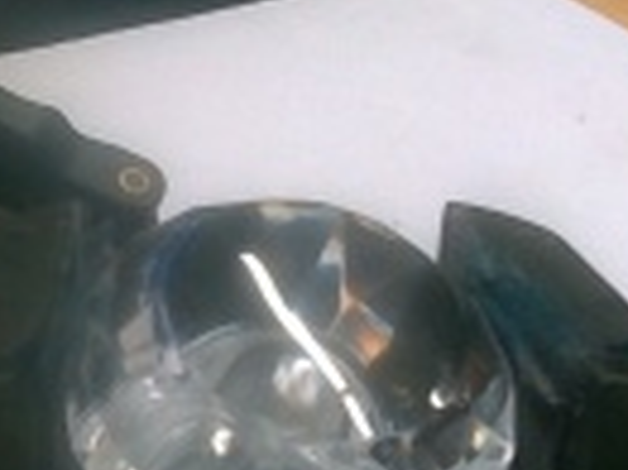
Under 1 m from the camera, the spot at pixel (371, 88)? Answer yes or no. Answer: yes
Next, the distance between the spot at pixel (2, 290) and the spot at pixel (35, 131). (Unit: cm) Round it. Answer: ~8 cm
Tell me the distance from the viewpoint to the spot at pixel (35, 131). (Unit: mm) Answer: I'd estimate 159 mm.
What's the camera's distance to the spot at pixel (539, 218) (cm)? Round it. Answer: It's about 40 cm away.
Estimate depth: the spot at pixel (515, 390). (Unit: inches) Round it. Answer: The camera is 3 in from the spot at pixel (515, 390).
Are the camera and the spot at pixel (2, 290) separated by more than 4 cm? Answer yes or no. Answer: yes
